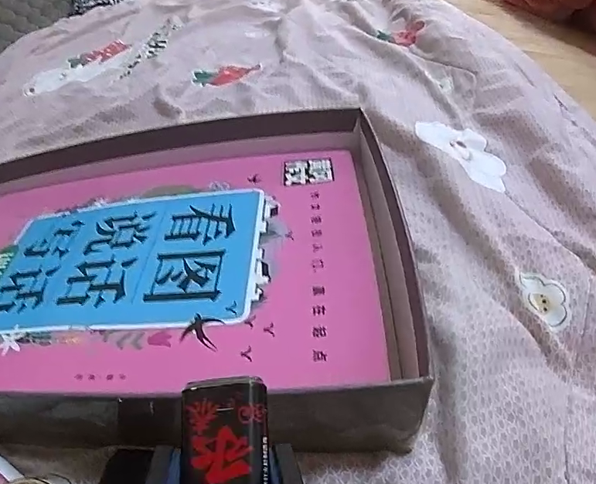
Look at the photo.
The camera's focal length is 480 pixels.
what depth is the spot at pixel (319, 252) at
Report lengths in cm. 23.9cm
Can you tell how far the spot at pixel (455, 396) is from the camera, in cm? 16.5cm
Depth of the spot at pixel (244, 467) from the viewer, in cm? 10.1cm
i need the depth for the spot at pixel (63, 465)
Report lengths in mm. 157mm
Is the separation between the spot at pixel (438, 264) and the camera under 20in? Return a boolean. True
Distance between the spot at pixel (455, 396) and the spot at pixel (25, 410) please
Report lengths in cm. 16.3cm
